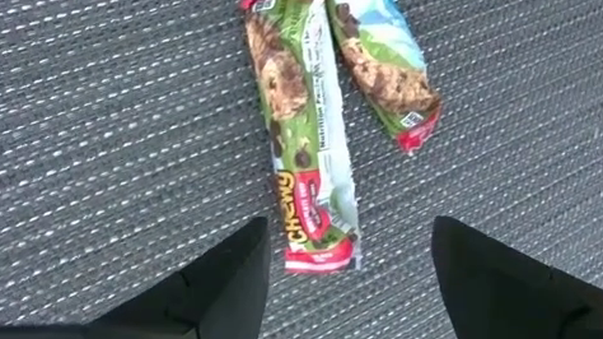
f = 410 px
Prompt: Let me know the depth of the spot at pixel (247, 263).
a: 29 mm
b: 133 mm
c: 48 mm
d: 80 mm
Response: d: 80 mm

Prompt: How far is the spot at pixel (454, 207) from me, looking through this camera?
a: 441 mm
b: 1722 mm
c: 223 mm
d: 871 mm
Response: c: 223 mm

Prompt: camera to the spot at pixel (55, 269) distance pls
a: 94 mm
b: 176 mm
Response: b: 176 mm

